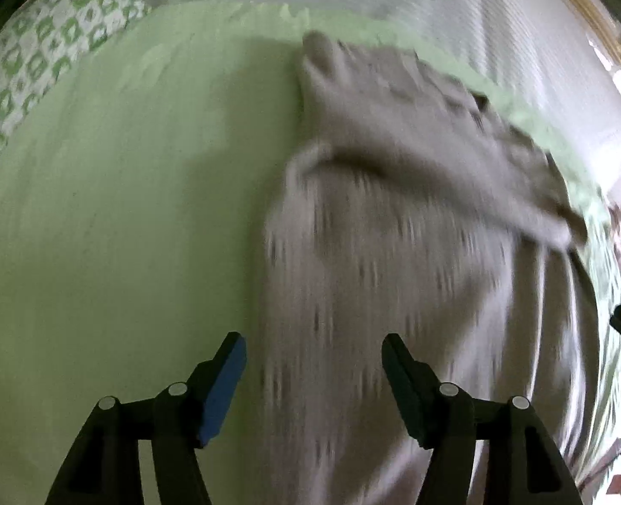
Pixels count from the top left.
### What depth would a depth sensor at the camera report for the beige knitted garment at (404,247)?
approx. 22.3 centimeters

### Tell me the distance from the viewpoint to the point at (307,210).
approx. 21.5 centimeters

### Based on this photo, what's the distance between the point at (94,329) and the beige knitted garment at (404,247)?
approx. 27.1 centimeters

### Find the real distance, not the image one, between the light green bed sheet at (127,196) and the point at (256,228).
approx. 12.8 centimeters

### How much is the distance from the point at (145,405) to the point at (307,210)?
approx. 18.0 centimeters

